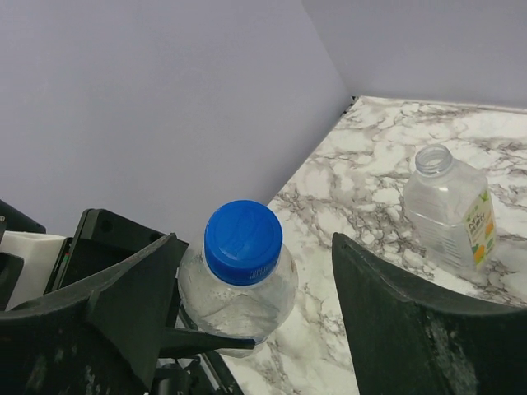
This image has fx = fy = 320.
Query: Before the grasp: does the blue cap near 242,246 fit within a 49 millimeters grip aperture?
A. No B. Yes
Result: B. Yes
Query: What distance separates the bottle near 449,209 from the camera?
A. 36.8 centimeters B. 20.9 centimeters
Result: A. 36.8 centimeters
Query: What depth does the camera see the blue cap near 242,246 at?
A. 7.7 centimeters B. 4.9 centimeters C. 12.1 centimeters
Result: C. 12.1 centimeters
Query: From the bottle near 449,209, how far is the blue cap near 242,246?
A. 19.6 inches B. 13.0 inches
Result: B. 13.0 inches
